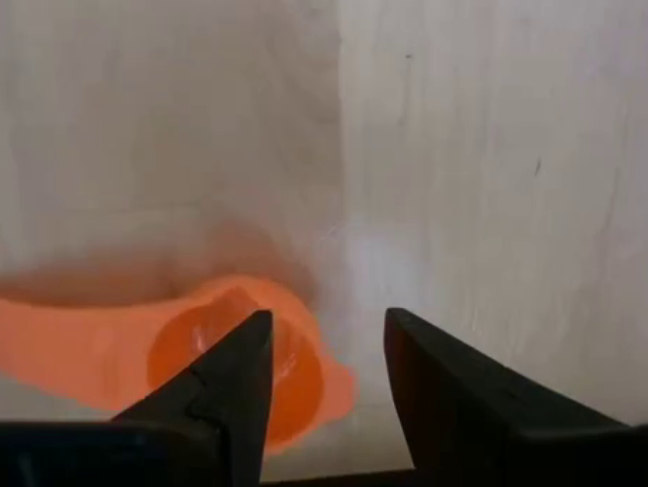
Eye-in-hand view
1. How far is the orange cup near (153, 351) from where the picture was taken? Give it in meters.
Around 0.150 meters
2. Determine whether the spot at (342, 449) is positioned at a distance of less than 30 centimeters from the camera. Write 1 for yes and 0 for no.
1
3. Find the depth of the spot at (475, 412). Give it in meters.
Around 0.067 meters
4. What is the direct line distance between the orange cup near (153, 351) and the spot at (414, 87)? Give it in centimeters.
Around 12.0 centimeters
